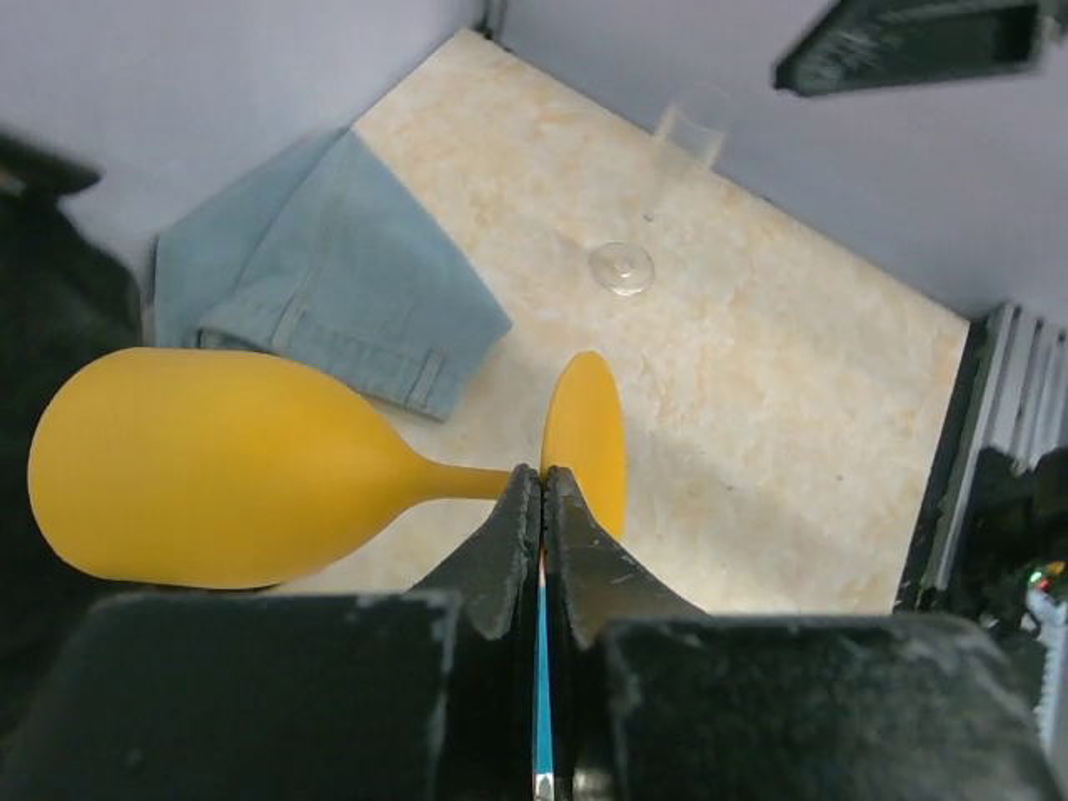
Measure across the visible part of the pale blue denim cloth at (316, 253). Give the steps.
Actual span ≈ 27.9 cm
Endpoints: (182, 219), (494, 299)
Span in pixels = sqrt((494 - 182)^2 + (299 - 219)^2) = 322 px
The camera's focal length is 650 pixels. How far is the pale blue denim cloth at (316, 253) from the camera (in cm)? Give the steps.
Depth = focal length * actual span / span in pixels = 650 * 27.9 / 322 = 56.3 cm
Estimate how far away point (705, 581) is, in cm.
56.0
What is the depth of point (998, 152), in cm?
65.7
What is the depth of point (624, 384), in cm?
62.6
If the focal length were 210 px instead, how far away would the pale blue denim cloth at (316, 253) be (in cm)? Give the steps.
Depth = focal length * actual span / span in pixels = 210 * 27.9 / 322 = 18.2 cm
